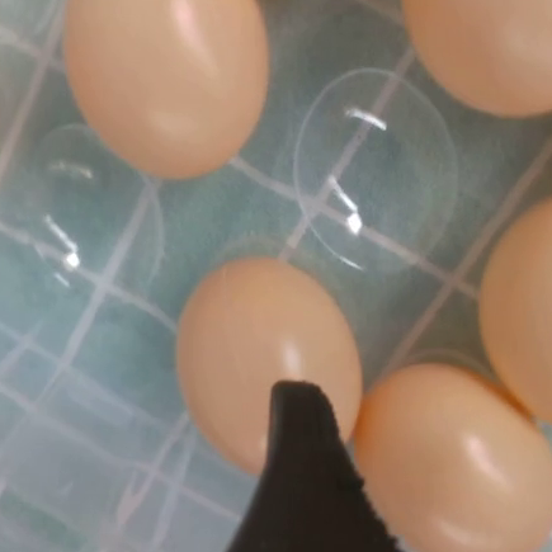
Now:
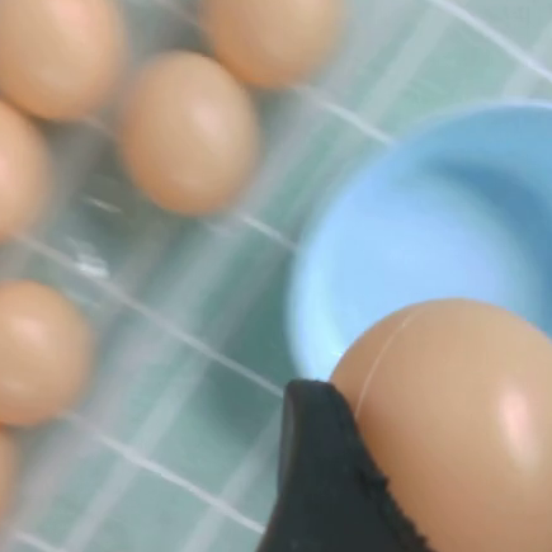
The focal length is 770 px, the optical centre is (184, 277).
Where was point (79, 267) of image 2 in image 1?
out of view
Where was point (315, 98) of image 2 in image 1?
out of view
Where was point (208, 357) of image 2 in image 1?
out of view
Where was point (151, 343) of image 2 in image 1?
out of view
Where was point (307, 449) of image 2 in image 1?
on the gripper
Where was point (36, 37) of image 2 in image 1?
out of view
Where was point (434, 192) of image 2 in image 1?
out of view
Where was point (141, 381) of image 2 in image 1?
out of view
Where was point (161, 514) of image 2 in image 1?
out of view
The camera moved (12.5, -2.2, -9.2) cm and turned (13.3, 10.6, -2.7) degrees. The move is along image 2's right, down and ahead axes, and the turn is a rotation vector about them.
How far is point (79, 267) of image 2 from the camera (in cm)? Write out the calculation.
In image 1: out of view, so can't triangulate
Depth ≈ 27.3 cm
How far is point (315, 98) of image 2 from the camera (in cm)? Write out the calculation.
In image 1: out of view, so can't triangulate
Depth ≈ 26.4 cm
